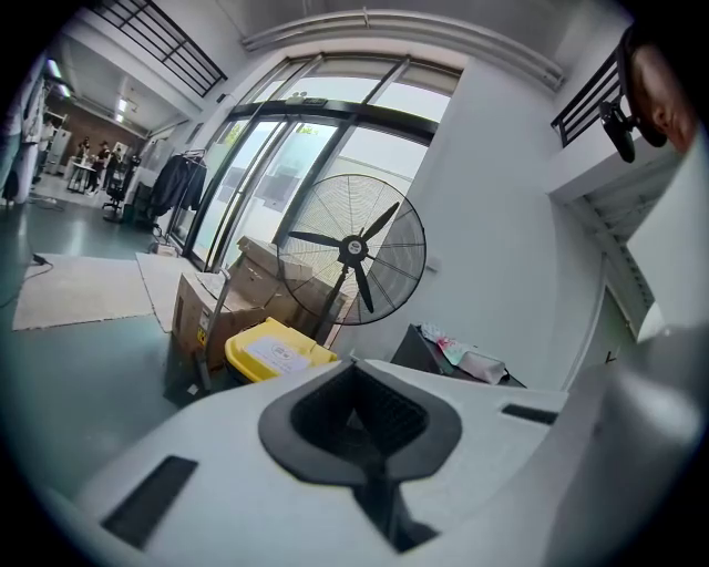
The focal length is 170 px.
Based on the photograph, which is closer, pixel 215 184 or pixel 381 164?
pixel 381 164

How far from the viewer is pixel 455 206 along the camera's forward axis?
3.391ft

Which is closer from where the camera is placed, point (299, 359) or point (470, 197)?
point (299, 359)

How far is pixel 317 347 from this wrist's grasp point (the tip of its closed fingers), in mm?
732

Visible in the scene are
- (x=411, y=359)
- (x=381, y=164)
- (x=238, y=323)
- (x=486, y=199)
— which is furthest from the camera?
(x=381, y=164)

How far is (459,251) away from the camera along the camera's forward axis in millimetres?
1033

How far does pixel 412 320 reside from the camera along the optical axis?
1082 millimetres

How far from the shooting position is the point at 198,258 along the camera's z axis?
183.4 centimetres

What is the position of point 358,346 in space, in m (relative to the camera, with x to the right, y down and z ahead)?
(0.033, 0.459, 1.134)

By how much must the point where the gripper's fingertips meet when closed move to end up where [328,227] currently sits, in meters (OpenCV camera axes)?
(-0.135, -0.325, 0.704)

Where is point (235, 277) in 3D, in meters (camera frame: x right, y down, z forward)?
(-0.873, -0.029, 1.083)

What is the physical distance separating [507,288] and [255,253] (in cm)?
185.4

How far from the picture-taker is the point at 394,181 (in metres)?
1.453

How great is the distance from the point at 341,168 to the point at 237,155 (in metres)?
1.713

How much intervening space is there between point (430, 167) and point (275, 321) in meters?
1.483

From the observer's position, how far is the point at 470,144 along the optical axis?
99.7cm

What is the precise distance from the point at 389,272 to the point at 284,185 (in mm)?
1597

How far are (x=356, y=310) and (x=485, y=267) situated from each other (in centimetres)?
95.9

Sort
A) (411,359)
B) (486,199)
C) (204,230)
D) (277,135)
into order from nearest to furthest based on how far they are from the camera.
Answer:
(411,359) < (486,199) < (277,135) < (204,230)

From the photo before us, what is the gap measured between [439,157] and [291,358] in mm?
1625

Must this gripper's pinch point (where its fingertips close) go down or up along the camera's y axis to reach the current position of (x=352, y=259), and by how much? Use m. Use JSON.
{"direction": "up", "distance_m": 0.162}

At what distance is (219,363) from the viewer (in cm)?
80.2

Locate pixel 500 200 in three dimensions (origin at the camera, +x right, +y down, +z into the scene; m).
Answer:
(1.128, -0.621, 0.966)

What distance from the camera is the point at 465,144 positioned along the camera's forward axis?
100.5cm

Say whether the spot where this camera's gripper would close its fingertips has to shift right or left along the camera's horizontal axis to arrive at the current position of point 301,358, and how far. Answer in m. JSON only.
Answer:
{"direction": "left", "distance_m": 0.212}

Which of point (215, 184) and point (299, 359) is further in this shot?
point (215, 184)

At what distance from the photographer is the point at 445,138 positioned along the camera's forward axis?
3.397 ft
